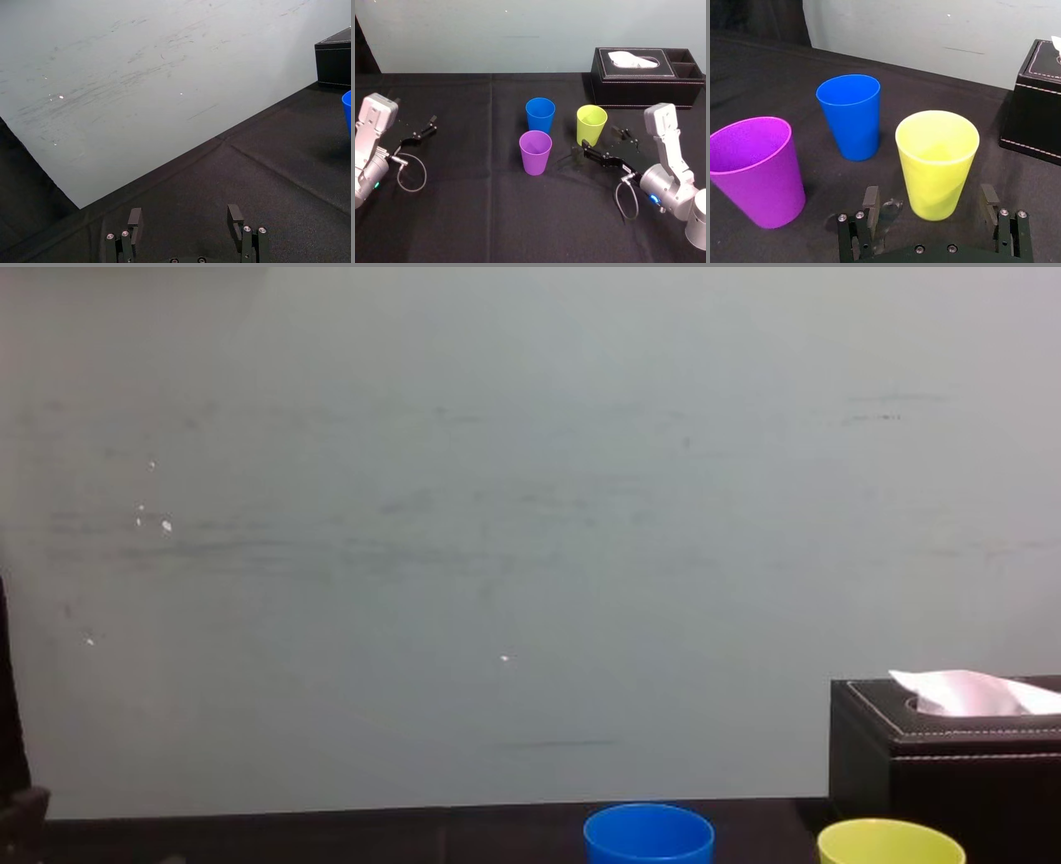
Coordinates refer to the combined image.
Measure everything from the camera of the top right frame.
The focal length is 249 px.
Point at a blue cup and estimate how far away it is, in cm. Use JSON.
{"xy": [851, 115], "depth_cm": 23.2}
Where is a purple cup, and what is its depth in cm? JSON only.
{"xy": [757, 170], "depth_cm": 16.5}
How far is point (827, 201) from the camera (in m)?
0.24
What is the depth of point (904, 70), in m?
0.47
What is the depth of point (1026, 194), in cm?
24.2
